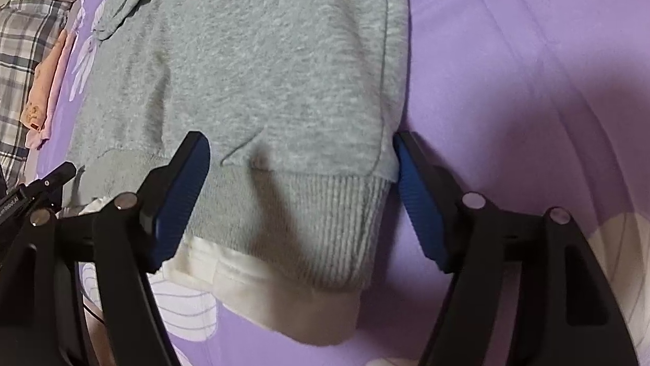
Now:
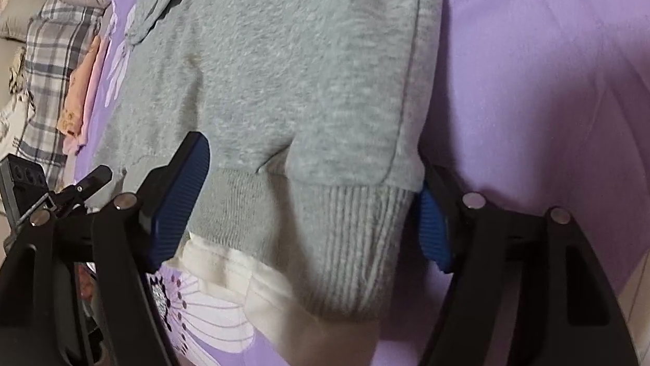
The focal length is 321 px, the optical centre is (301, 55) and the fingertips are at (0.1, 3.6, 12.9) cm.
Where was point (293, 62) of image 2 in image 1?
[257, 63]
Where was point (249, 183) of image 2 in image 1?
[213, 174]
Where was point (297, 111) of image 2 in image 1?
[260, 108]
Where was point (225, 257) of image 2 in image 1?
[189, 245]
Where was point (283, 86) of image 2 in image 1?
[247, 85]
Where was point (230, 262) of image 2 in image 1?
[193, 250]
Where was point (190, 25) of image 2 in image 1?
[159, 24]
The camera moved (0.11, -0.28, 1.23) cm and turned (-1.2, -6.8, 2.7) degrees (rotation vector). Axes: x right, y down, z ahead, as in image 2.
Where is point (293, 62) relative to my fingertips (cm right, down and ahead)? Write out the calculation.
In image 1: (257, 63)
Lens distortion: small
Without the rotation = (257, 63) rotated by (1.2, 6.8, -2.7) degrees = (296, 57)
Parallax in y = 57 - 62 = -5 px, too small to triangulate
Estimated depth: about 15.9 cm
Right of the camera = (x - centre x) * depth / focal length = (293 - 301) * 15.9 / 321 = -0.4 cm
Down from the camera = (y - centre y) * depth / focal length = (62 - 55) * 15.9 / 321 = 0.3 cm
From the fingertips = (right, down, depth) - fingertips = (-0.4, 0.3, 15.9) - (0.1, 3.6, 12.9) = (-0.5, -3.3, 3.0) cm
Between the fingers? no
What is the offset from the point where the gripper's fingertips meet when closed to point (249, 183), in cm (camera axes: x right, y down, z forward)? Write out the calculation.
In image 1: (213, 174)
Lens distortion: small
Without the rotation = (213, 174) rotated by (1.2, 6.8, -2.7) degrees = (259, 167)
Parallax in y = 167 - 183 = -16 px
Pixels from centre = 167 - 55 = 112 px
Depth = (focal length * move down - pixels from centre * move ahead) / parallax = (321 * (-0.28) - 112 * 1.23) / (-16) = (-89.88 - 137.76) / (-16) = -227.64 / (-16) = 14.2 cm
Right of the camera: about -2.4 cm
Down from the camera: about 6.1 cm
From the fingertips = (right, down, depth) - fingertips = (-2.4, 6.1, 14.2) - (0.1, 3.6, 12.9) = (-2.5, 2.5, 1.3) cm
Between the fingers? no
